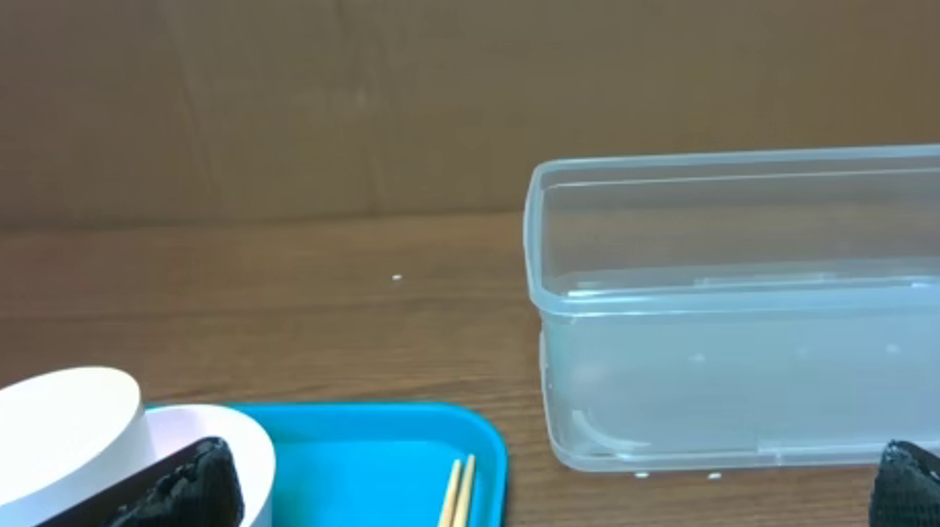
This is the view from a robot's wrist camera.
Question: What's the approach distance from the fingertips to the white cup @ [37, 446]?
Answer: 4.5 in.

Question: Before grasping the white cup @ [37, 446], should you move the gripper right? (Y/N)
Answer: N.

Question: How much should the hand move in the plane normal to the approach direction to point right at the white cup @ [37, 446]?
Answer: Left: 7.5 in, then down: 4.0 in.

